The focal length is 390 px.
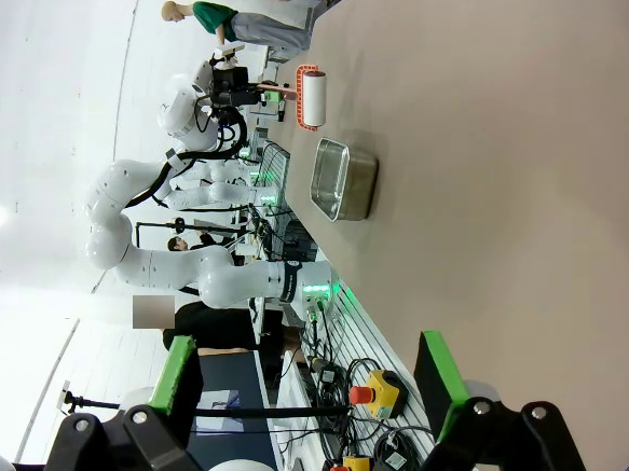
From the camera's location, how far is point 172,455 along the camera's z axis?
0.257 ft

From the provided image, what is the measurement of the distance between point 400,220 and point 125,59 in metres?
3.755

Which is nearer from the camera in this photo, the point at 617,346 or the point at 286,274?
the point at 617,346

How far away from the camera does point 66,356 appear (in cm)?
251.3

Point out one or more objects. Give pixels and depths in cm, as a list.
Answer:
- roller [313, 97]: 72.0 cm

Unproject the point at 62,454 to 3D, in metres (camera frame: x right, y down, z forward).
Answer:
(-0.063, 0.054, 0.072)

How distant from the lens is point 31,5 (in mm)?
2737

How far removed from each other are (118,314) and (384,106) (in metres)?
3.257

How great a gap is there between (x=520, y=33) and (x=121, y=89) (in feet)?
12.644

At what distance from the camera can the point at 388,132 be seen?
0.592 meters

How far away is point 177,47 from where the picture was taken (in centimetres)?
339.0

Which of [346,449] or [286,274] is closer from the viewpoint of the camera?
[346,449]

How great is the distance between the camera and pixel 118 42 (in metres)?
3.181

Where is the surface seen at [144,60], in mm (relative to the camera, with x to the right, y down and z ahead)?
(-1658, -1709, 3324)

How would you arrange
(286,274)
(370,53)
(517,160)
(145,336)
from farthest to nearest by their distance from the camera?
(145,336), (286,274), (370,53), (517,160)

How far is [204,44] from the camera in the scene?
3.476 metres

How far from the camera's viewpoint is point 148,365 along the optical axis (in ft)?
8.850

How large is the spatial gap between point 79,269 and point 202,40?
2.624 meters
